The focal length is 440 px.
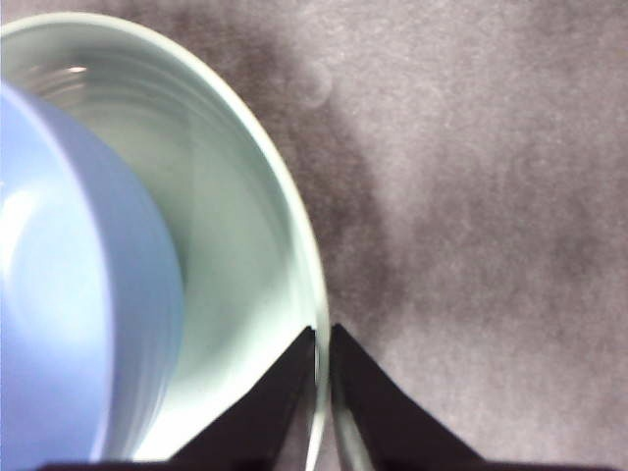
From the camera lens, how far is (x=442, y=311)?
5.19 inches

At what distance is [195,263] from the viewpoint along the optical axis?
15.7cm

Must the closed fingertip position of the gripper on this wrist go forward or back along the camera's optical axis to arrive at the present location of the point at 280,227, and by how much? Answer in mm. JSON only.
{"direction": "forward", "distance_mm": 19}

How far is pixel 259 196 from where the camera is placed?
0.144 metres

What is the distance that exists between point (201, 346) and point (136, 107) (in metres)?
0.088

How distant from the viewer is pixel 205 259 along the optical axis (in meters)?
0.155

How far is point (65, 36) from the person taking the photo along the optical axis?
0.143m

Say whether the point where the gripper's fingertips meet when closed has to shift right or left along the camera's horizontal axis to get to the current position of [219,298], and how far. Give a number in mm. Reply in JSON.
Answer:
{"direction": "left", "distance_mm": 37}

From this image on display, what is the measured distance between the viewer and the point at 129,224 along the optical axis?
0.394 ft

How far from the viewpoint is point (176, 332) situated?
0.441 ft

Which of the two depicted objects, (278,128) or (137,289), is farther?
(278,128)

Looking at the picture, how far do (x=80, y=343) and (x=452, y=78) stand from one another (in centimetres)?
16.1

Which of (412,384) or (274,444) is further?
(412,384)

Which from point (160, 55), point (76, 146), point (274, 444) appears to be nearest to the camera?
point (274, 444)

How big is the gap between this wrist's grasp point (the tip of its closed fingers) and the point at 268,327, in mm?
30

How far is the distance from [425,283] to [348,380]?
0.052 m

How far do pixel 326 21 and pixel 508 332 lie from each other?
0.361 feet

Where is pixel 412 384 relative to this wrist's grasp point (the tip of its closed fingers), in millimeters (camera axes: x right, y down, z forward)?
(27, 16, 12)

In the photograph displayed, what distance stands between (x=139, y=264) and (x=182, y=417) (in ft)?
0.227

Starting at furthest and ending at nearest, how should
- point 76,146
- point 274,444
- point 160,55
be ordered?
point 160,55 > point 76,146 > point 274,444

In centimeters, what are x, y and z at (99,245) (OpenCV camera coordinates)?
(-5.4, 0.3, 10.8)

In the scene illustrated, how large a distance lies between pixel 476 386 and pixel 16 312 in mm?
172

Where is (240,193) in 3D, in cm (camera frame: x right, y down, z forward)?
(-2.7, -1.4, 14.8)

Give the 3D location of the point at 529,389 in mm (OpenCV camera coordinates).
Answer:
(58, 43, 124)

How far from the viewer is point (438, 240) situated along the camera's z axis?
0.132 m

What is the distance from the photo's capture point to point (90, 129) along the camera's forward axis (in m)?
0.165
